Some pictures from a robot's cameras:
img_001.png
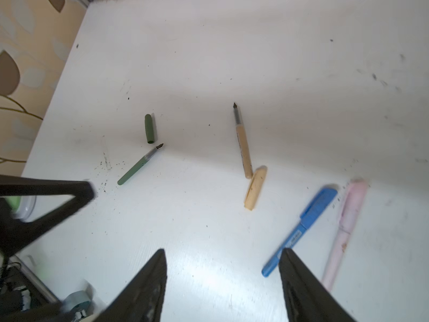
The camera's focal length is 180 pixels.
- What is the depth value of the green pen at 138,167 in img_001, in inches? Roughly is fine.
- 14 in
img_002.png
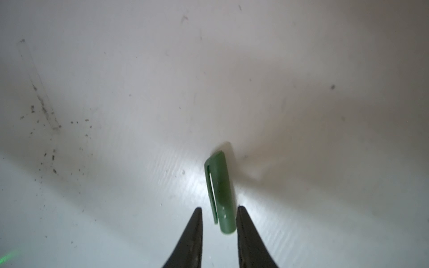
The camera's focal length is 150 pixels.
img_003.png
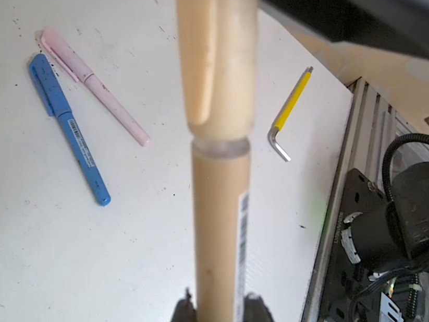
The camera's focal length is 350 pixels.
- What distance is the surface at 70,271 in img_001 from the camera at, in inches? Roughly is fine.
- 15 in
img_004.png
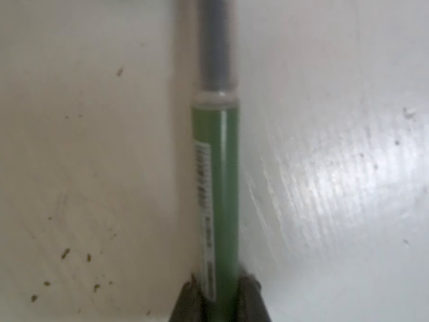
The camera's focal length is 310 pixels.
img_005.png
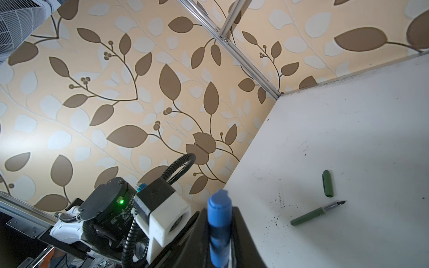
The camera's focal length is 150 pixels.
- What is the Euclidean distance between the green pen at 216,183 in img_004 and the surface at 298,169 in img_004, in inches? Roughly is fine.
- 1 in
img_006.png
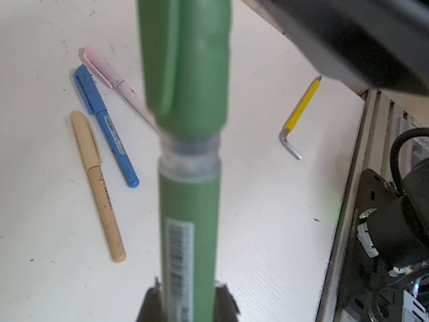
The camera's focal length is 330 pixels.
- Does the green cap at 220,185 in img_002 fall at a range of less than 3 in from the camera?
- no
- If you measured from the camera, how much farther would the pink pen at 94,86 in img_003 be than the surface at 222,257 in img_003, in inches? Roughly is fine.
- 10 in
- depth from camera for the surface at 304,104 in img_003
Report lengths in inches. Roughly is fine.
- 20 in
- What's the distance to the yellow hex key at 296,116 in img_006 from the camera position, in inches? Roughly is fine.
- 19 in
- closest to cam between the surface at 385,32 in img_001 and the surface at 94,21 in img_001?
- the surface at 385,32 in img_001
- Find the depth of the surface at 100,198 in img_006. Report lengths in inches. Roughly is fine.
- 11 in
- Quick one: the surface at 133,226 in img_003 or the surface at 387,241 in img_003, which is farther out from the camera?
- the surface at 387,241 in img_003
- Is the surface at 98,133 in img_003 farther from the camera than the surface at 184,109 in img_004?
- yes
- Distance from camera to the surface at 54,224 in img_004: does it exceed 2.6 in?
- yes
